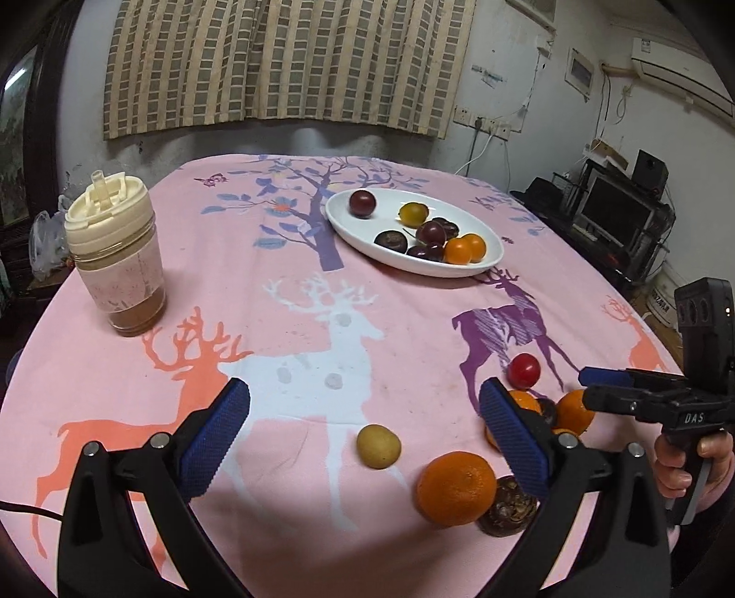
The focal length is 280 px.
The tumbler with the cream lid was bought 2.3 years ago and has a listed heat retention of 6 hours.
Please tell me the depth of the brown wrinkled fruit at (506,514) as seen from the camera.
11.3 cm
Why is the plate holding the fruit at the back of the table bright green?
It isn't green; the plate is white.
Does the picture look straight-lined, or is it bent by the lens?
It's bent, with wide-angle fisheye distortion.
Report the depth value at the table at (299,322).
23.6 cm
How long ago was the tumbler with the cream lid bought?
The tumbler was bought 2.3 years ago.
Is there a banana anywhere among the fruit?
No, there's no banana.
